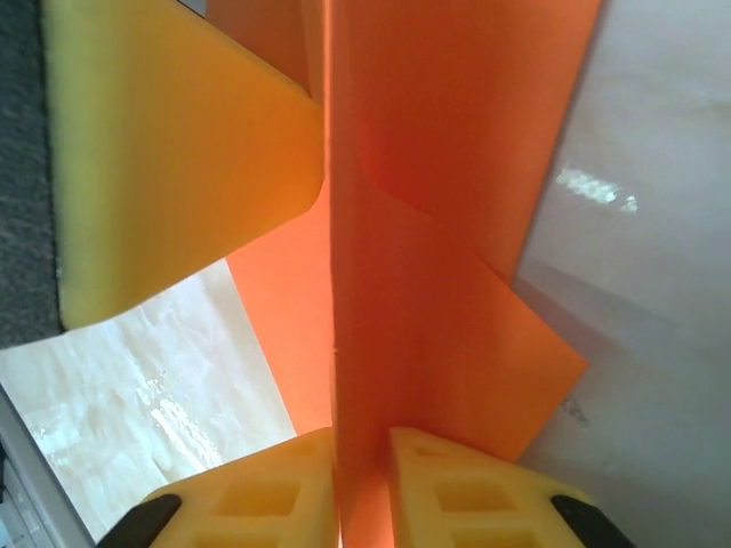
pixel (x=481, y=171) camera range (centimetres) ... 7.4
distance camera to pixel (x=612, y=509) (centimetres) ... 7.0
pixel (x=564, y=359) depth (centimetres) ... 7.1
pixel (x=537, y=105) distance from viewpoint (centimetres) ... 6.8
